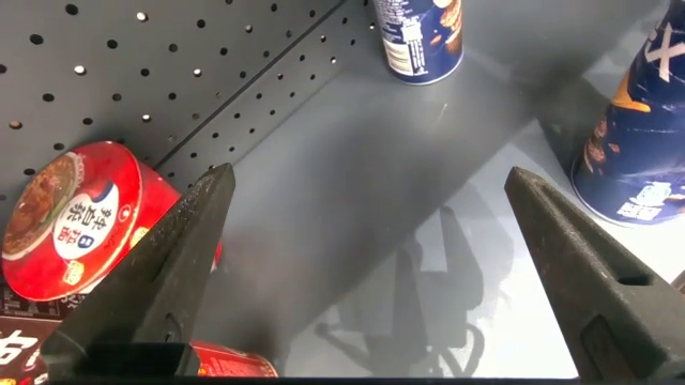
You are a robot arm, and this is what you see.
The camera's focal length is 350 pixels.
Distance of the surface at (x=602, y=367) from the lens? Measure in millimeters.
About 78mm
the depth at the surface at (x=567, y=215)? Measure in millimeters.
About 99mm
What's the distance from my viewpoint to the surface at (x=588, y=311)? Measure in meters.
About 0.084m
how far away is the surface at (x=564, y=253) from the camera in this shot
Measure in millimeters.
About 93mm
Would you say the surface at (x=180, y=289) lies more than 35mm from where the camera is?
Yes
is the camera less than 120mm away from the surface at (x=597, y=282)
Yes
